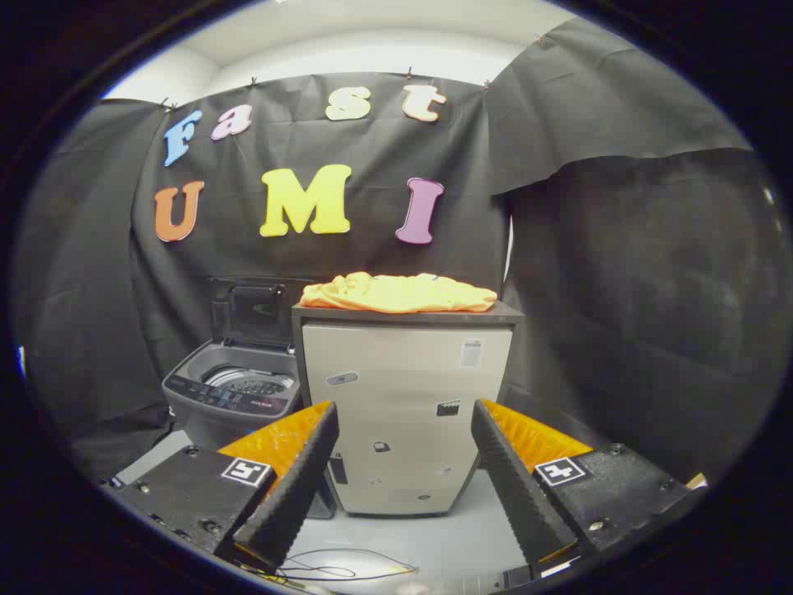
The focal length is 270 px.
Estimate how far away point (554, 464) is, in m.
0.07
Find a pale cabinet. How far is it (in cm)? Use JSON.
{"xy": [406, 414], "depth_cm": 44.4}
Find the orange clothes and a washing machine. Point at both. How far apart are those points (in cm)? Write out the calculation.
Orange clothes: pixel (397, 292), depth ≈ 50.5 cm
Washing machine: pixel (236, 392), depth ≈ 45.3 cm
Offset across the image ≈ 43.1 cm
Depth offset = 50.5 - 45.3 = 5.2 cm
Total distance = √(offset across the image² + depth offset²) = √(43.1² + 5.2²) = 43.4 cm
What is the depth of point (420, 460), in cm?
48.3
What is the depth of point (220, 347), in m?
0.67
